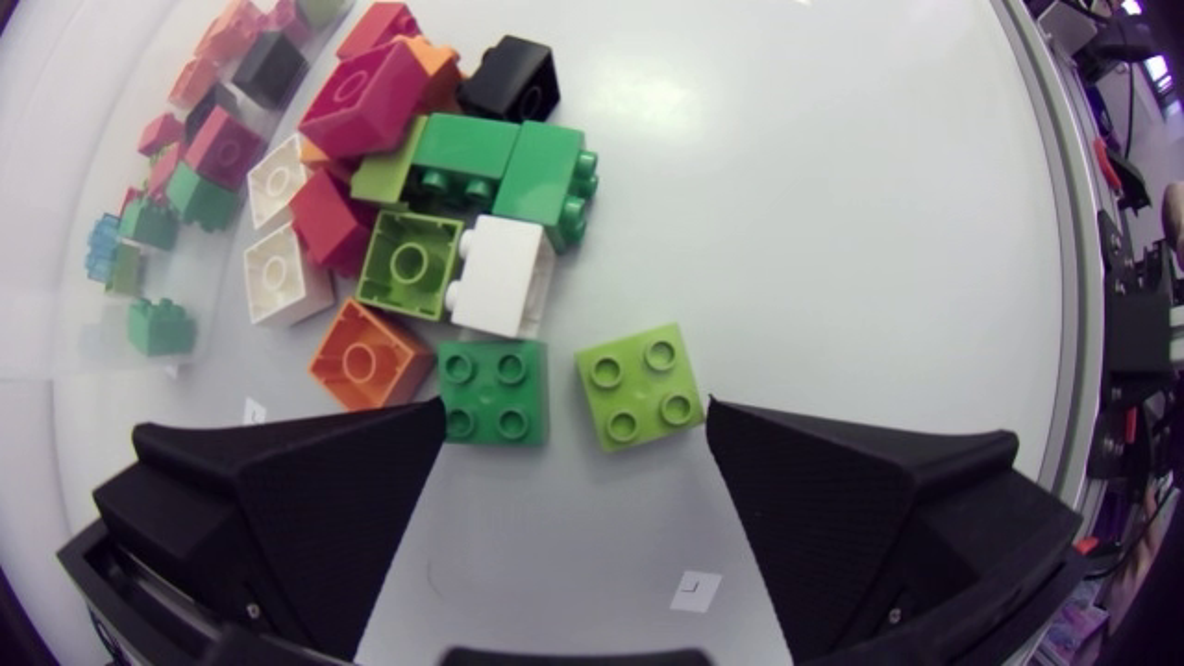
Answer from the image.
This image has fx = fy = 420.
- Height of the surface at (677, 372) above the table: 18 millimetres.
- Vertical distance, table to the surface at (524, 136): 31 millimetres.
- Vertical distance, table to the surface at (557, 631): 0 millimetres.
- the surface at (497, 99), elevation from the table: 32 millimetres.
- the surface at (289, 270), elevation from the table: 20 millimetres.
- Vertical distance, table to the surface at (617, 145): 0 millimetres.
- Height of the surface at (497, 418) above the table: 21 millimetres.
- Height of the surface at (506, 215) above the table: 31 millimetres.
